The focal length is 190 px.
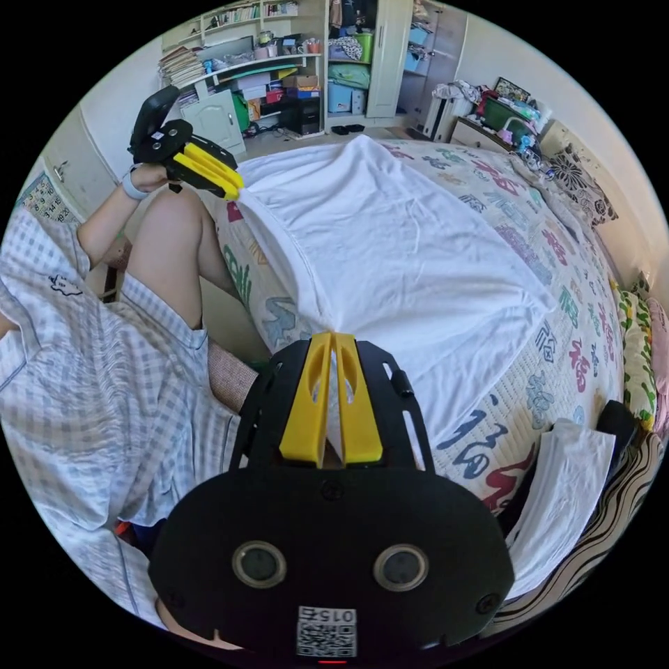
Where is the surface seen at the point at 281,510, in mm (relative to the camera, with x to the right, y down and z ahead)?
(-14, 45, 39)

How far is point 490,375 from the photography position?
0.221 metres

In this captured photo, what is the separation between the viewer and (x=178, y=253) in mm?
309

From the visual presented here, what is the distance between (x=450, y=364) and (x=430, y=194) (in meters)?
0.365

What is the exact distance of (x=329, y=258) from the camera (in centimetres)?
26.4

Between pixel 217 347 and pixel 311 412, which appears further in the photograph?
pixel 217 347

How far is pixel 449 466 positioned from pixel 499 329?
0.214 m

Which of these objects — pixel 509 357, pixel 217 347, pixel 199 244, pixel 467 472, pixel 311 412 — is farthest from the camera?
pixel 217 347

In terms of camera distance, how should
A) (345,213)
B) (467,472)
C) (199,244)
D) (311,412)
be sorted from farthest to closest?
(199,244) → (345,213) → (467,472) → (311,412)

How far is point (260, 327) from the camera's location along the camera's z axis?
34.8 cm

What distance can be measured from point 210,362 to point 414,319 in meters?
0.472

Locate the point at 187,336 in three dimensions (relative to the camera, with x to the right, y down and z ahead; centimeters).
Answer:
(-31.1, -0.6, 34.4)

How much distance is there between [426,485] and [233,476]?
5.7cm

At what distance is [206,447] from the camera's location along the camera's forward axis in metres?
0.253

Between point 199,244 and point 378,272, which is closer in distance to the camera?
point 378,272

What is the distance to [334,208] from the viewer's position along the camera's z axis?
0.297m

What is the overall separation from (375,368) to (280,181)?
40.5 centimetres

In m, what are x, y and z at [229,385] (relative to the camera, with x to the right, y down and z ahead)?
(-0.255, 0.111, 0.425)

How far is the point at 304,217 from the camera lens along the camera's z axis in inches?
11.16

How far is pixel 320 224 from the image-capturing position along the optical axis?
0.282 metres

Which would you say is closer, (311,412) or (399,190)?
(311,412)

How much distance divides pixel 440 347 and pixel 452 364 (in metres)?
0.028

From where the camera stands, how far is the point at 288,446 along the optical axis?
0.198 feet
